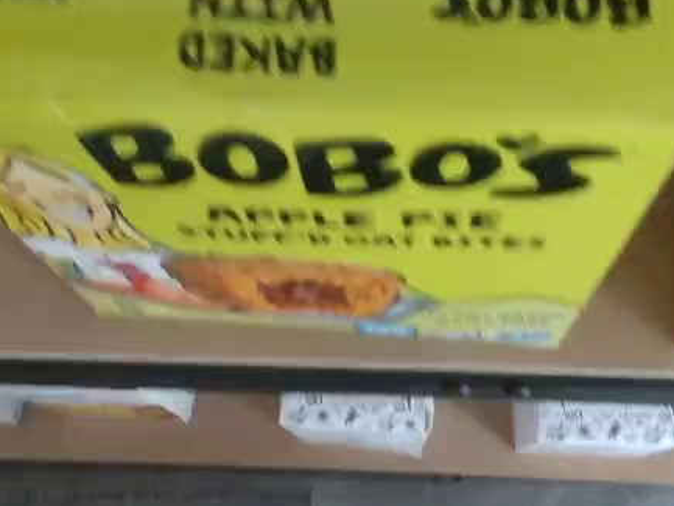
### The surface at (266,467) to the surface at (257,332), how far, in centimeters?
73.7 cm

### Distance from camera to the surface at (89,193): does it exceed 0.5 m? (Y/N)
N

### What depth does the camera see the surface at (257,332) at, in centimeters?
31.2 cm

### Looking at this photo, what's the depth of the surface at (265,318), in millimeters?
299 mm

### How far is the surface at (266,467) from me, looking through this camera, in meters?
1.018 m

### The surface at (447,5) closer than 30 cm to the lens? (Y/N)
Y

